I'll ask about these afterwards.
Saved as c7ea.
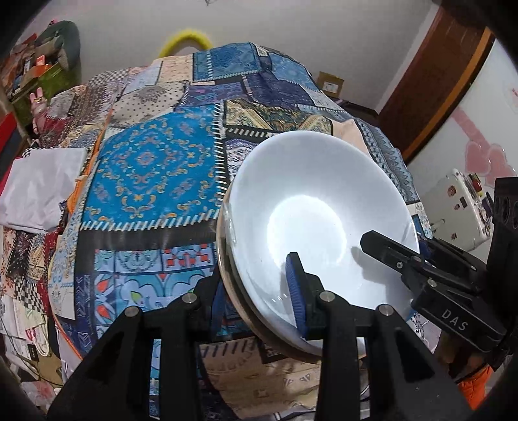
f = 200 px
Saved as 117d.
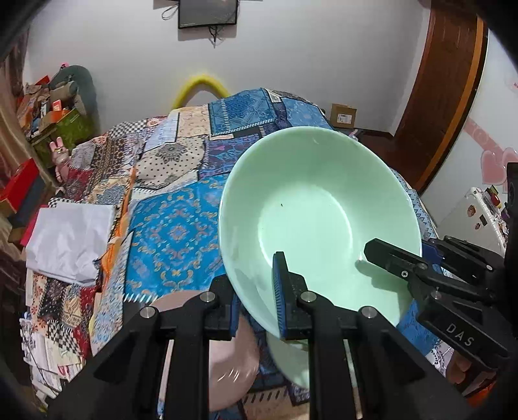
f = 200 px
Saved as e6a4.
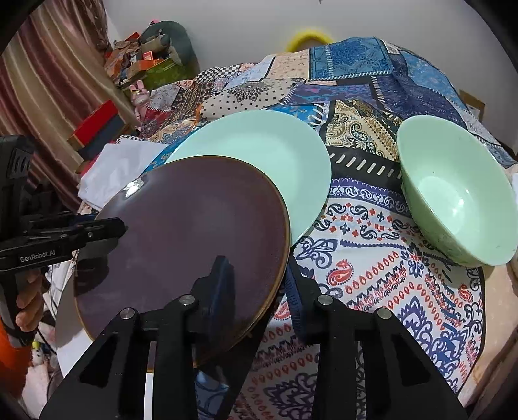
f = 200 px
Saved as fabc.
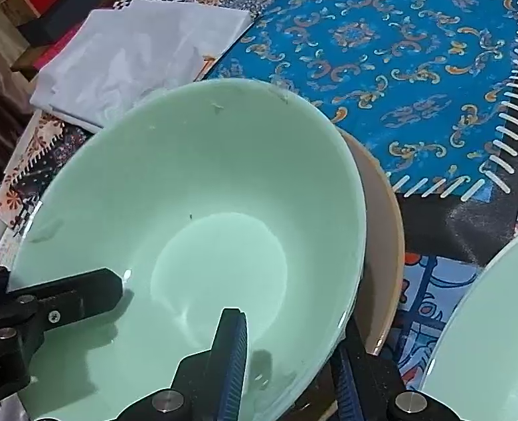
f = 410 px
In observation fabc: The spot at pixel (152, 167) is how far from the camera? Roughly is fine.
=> 174 millimeters
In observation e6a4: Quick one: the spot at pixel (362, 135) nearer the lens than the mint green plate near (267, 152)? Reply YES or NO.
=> YES
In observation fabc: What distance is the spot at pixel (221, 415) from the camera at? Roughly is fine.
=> 75 millimeters
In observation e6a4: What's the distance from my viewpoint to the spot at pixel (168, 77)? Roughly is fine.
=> 1122 millimeters
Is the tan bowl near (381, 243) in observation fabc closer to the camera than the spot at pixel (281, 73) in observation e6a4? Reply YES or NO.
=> YES
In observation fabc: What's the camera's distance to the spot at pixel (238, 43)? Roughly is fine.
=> 311 millimeters
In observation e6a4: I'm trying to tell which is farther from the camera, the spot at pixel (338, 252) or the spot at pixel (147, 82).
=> The spot at pixel (147, 82)
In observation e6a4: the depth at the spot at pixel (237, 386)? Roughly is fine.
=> 90 millimeters
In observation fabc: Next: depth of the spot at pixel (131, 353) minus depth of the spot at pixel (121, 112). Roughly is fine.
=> -492 millimeters
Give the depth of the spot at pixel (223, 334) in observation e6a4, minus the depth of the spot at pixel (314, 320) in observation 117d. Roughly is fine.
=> 31 millimeters
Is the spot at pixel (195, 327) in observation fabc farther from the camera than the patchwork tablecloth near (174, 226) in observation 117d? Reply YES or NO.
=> NO
